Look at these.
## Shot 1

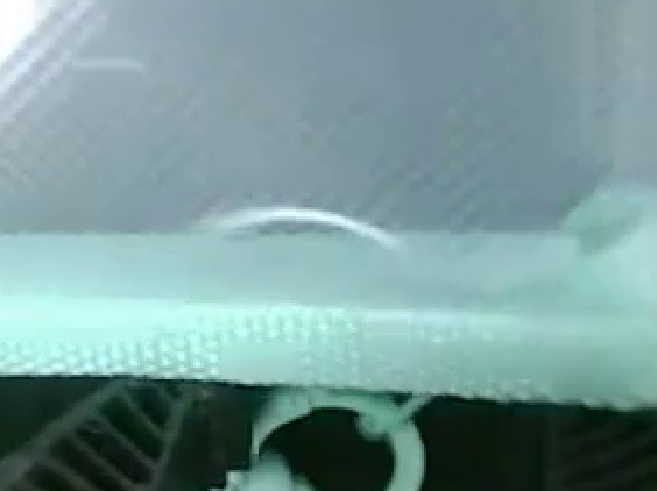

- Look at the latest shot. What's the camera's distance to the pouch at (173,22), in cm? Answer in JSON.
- {"estimate_cm": 11.6}
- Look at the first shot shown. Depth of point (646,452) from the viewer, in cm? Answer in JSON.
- {"estimate_cm": 10.4}
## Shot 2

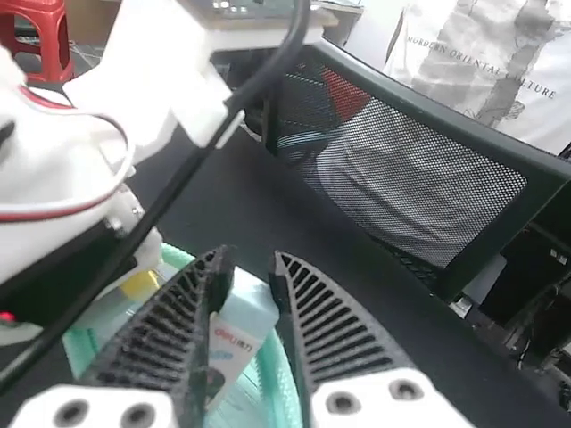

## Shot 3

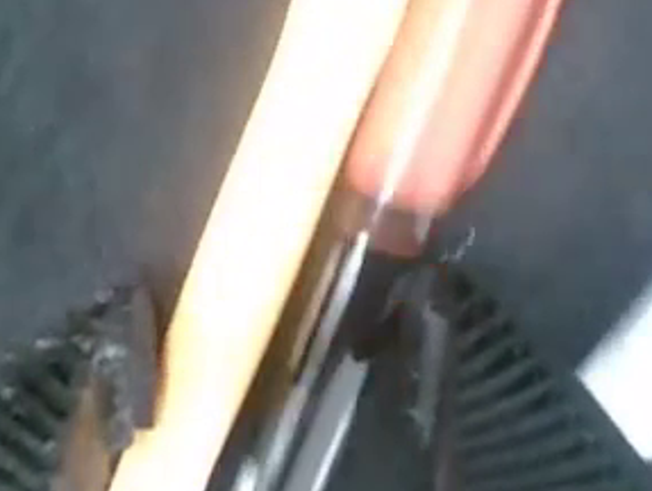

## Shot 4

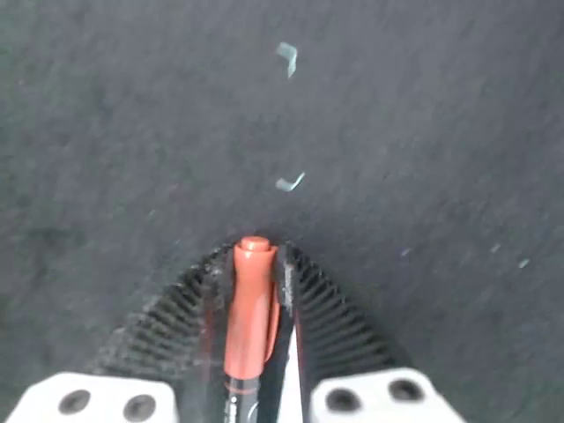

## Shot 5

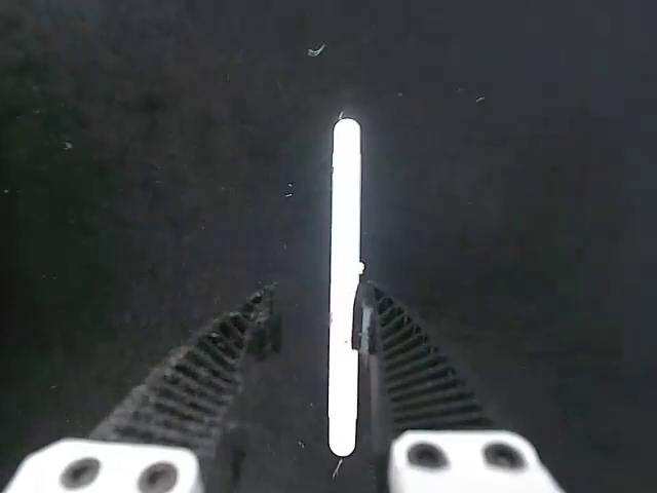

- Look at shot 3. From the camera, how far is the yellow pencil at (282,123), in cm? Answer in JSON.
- {"estimate_cm": 10.9}
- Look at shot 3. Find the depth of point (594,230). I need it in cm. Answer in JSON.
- {"estimate_cm": 12.4}
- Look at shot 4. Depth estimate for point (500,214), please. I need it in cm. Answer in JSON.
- {"estimate_cm": 12.3}
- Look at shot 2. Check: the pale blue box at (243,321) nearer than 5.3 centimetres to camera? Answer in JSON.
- {"estimate": false}
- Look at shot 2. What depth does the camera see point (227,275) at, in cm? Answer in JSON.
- {"estimate_cm": 11.8}
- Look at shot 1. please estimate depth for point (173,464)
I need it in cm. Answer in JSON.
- {"estimate_cm": 10.7}
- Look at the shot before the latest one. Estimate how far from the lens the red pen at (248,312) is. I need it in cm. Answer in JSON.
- {"estimate_cm": 11.8}
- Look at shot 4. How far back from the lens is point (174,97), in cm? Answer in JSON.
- {"estimate_cm": 10.9}
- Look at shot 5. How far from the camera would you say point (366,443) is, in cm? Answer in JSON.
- {"estimate_cm": 20.6}
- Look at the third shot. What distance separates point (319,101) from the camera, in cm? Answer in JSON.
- {"estimate_cm": 10.8}
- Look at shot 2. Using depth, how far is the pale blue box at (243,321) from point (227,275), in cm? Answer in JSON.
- {"estimate_cm": 1.4}
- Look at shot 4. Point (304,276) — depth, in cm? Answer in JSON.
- {"estimate_cm": 11.1}
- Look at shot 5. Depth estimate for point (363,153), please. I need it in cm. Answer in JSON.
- {"estimate_cm": 21.1}
